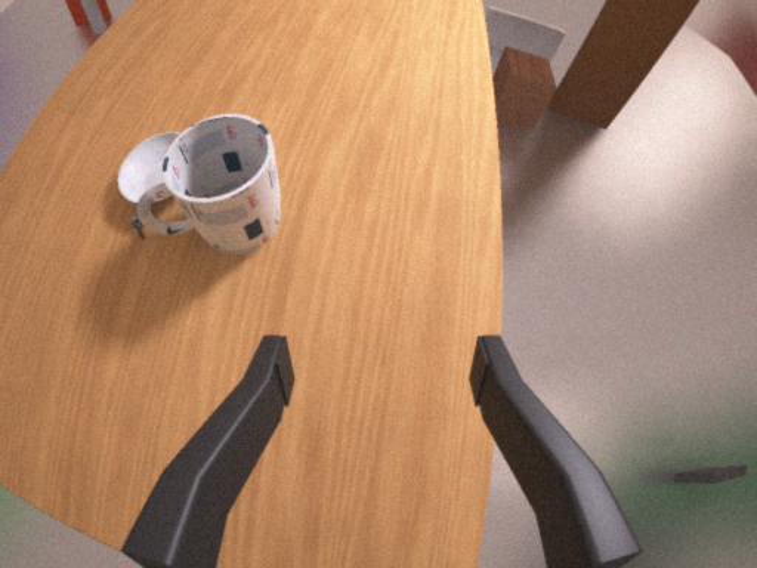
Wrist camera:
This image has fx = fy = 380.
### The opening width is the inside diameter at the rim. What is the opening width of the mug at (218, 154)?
0.071 m

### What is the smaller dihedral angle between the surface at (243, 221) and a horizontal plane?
88°

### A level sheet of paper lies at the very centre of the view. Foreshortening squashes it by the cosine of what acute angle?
22°

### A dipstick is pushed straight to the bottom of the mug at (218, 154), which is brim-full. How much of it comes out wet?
0.082 m

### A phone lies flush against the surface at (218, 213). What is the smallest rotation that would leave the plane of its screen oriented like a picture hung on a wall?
1°

